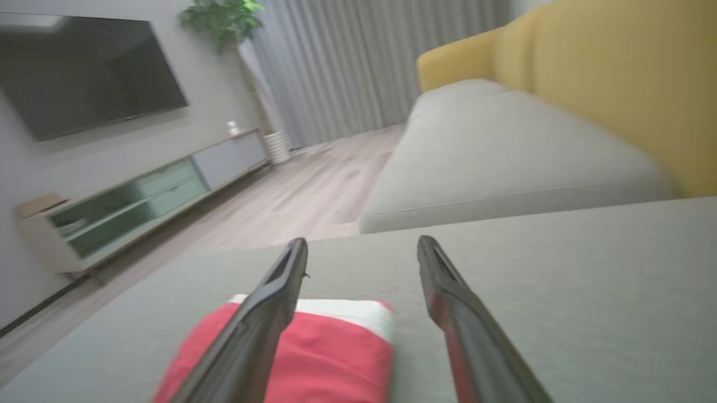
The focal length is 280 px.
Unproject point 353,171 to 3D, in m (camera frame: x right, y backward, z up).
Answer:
(-0.040, -2.138, 0.408)

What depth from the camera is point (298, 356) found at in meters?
0.188

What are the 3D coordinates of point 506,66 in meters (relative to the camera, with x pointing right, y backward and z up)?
(0.911, -1.673, 0.976)

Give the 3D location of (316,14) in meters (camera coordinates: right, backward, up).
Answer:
(-0.491, -3.160, 2.450)

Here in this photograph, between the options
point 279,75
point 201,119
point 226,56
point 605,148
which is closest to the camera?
point 605,148

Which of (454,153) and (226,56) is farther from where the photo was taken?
(226,56)

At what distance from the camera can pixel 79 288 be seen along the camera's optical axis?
1689mm

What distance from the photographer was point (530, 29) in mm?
1197

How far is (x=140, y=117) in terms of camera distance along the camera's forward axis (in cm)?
207.8

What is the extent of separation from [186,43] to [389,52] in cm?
211.3

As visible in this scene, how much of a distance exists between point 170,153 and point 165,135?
0.158 meters

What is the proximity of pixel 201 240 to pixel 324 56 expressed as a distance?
2.751m

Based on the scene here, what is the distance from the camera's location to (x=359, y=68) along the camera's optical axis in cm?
333.9

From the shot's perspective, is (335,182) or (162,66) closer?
(335,182)

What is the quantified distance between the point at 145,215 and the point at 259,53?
2.688m

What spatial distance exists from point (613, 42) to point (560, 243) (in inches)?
24.71

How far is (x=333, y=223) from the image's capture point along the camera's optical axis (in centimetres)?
140.9

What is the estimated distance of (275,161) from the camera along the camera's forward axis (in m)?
3.343

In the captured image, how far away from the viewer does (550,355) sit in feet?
0.585

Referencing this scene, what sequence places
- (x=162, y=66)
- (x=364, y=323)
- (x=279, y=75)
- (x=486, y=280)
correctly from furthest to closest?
(x=279, y=75)
(x=162, y=66)
(x=486, y=280)
(x=364, y=323)

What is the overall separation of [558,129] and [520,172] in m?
0.227

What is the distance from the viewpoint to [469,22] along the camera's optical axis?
9.380ft
